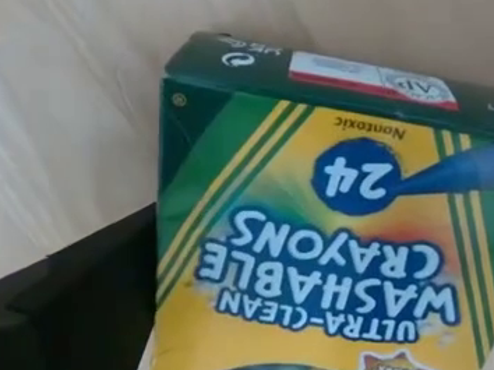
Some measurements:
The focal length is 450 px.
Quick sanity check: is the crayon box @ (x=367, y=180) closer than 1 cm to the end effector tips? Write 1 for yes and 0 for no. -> 0
